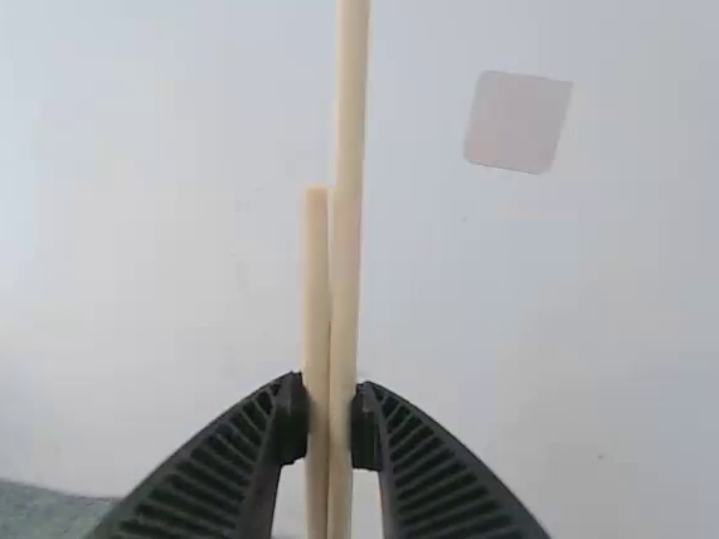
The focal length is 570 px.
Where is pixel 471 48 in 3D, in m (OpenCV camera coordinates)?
(0.073, -0.143, 0.371)

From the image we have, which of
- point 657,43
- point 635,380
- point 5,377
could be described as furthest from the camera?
point 5,377

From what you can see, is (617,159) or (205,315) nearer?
(617,159)

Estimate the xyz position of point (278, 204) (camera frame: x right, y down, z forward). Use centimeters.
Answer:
(-5.9, -4.8, 42.1)

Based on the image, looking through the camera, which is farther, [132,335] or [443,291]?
[132,335]

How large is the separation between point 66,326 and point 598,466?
44.9cm

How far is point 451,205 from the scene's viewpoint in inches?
15.71

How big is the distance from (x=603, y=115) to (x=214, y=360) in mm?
344

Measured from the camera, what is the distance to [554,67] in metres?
0.365

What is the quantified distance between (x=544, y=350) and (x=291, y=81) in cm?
26.3

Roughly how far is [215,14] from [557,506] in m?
0.447

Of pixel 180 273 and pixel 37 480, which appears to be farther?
pixel 37 480

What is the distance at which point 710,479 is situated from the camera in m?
0.419

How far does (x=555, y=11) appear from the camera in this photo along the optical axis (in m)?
0.357

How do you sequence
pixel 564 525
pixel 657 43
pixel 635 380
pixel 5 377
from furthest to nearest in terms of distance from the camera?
pixel 5 377 > pixel 564 525 > pixel 635 380 > pixel 657 43

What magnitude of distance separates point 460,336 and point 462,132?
148mm

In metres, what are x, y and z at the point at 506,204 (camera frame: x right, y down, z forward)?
(0.102, -0.045, 0.391)

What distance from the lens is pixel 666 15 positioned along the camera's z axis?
1.120ft

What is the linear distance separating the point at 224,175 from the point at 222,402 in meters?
0.193

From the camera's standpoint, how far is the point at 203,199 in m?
0.430

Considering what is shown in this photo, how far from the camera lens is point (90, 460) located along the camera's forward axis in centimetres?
53.3

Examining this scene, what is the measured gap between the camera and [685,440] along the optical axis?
1.360 ft

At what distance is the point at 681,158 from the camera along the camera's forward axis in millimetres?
361
